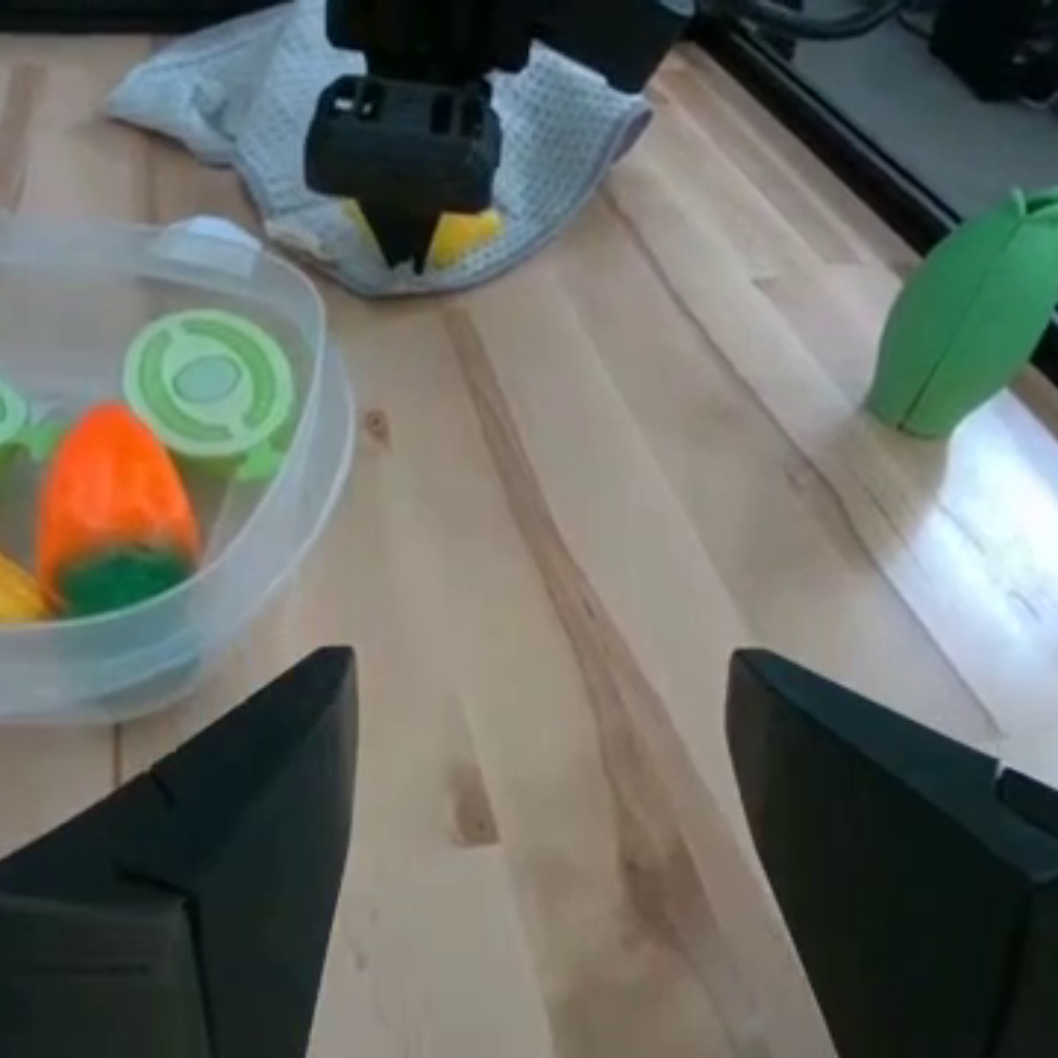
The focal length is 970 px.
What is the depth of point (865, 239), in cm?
47.0
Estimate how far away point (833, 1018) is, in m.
0.085
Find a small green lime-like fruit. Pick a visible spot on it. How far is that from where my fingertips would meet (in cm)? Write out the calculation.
Where the fingertips would meet: at (572, 689), depth: about 10.9 cm
Small green lime-like fruit: at (119, 577), depth: about 22.3 cm
Forward = object depth - fingertip depth = 22.3 - 10.9 = 11.4 cm
Right of the fingertips: about -9.4 cm
Down from the fingertips: about -0.6 cm
Total distance = sqrt(forward^2 + right^2 + down^2) = sqrt(11.4^2 + (-9.4)^2 + (-0.6)^2) = 14.8 cm
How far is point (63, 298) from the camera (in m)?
0.319
